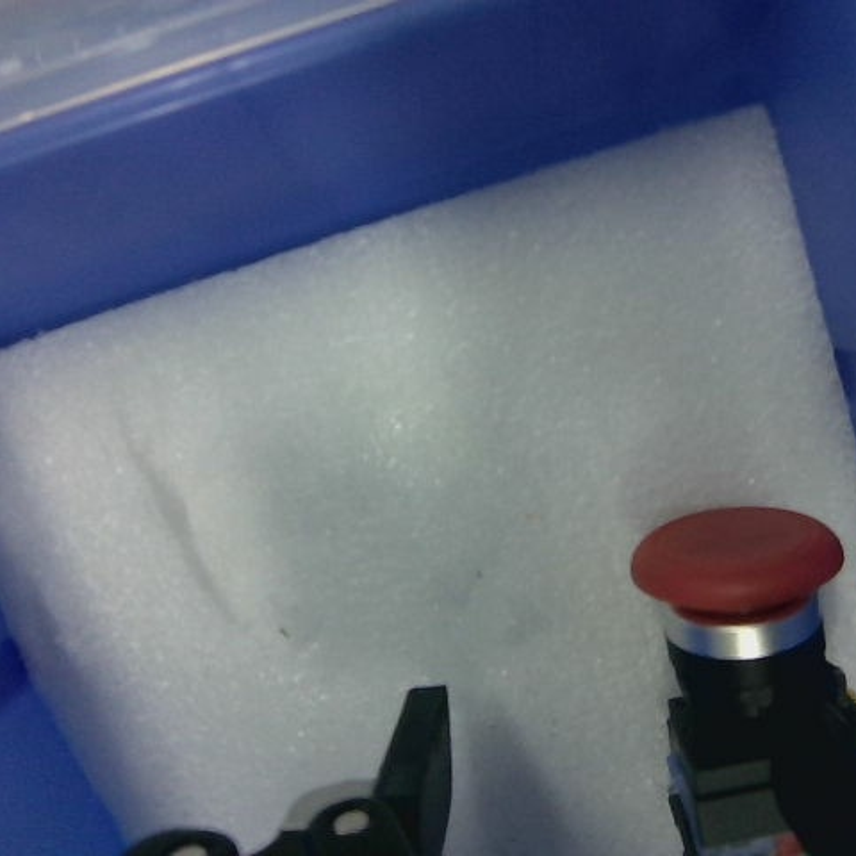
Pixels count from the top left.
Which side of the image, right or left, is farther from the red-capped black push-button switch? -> left
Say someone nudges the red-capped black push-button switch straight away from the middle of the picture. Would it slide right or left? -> right
